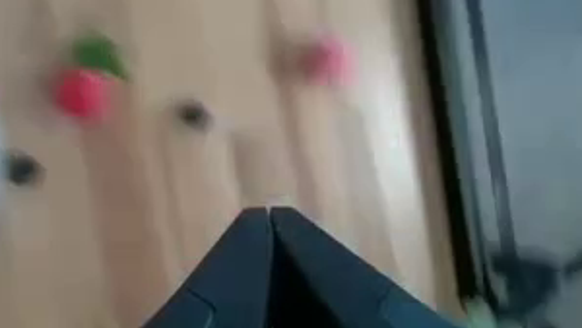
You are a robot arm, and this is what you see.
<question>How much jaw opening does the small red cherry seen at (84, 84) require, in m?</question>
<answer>Approximately 0.028 metres</answer>
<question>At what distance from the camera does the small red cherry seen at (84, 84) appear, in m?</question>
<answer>Approximately 0.320 metres</answer>
